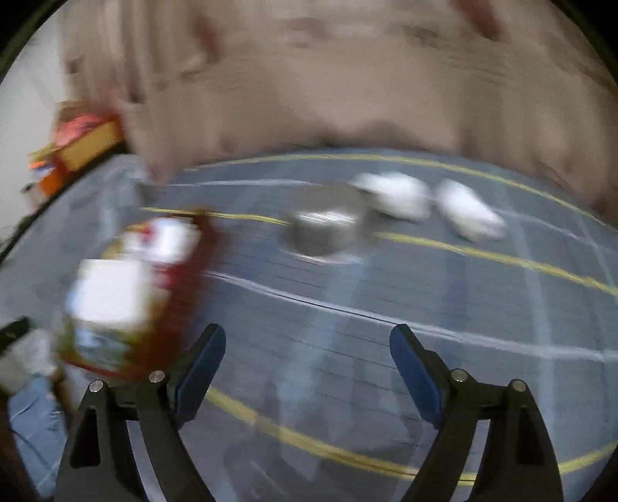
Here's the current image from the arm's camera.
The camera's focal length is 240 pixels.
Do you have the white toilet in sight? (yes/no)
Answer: no
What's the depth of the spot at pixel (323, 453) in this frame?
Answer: 114 mm
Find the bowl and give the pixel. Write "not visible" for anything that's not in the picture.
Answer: (328, 228)
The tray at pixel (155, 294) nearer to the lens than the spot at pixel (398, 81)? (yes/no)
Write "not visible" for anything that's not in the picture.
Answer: yes
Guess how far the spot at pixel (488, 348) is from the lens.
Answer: 140 mm
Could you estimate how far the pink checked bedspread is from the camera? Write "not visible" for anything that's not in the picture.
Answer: not visible
